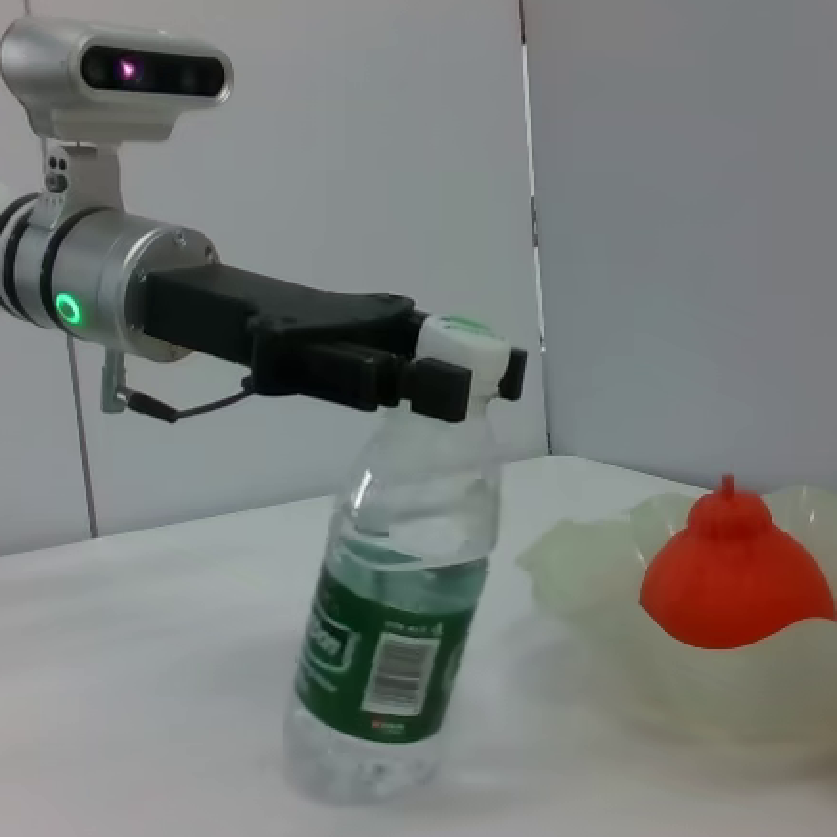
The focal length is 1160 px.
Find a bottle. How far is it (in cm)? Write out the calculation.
Location: (416, 516)
Opposite edges: (329, 543), (483, 583)
Size in the image = sqrt((483 - 329)^2 + (583 - 543)^2) = 159 px
Actual size ≈ 5.8 cm
Distance = focal length * actual size / size in the image = 1160 * 5.8 / 159 = 42.3 cm
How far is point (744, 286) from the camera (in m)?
0.824
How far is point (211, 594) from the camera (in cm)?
71.4
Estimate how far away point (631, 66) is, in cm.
89.0
